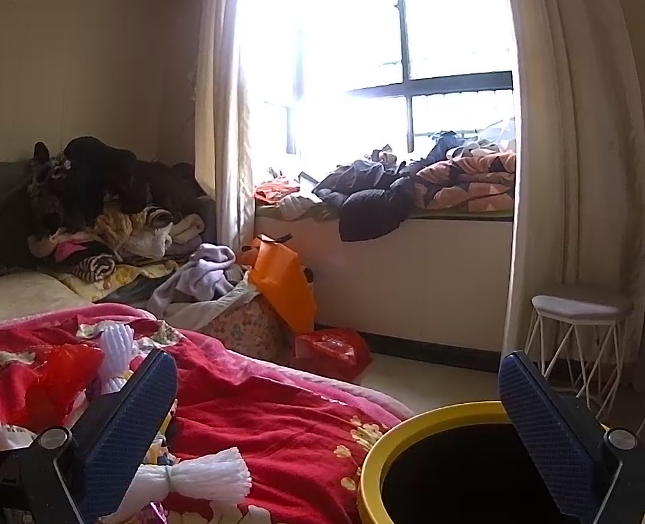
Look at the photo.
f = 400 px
1. How much distance separates the camera from the spot at column 48, row 286 (metres)?
1.25
2. Say the depth of the spot at column 193, row 288. In metres, please.
1.63
3. distance the spot at column 418, row 266 and the spot at column 193, row 288
In metres, please.
0.96
4. How much distance separates the camera from the spot at column 561, row 121 (metres)?
1.12
5. Could you estimate how far the spot at column 209, row 176 is from the camera (metres)?
2.07
6. Given the spot at column 418, row 266 and the spot at column 559, row 14, return the one farther from the camera.
spot at column 418, row 266
